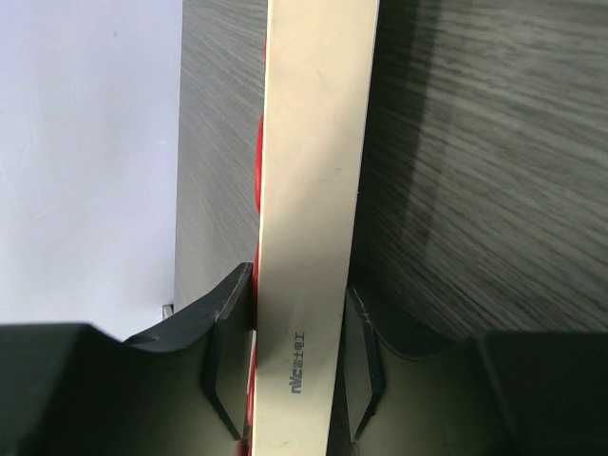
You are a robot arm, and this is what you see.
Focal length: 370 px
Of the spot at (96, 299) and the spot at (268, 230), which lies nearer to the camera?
the spot at (268, 230)
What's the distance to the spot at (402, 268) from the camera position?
12.4 cm
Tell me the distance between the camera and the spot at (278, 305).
11.5 cm
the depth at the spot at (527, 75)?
8.3 cm
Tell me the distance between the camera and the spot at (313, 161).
10.1 cm
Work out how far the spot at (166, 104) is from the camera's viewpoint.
42.0 cm
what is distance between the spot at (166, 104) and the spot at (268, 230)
37.3 cm
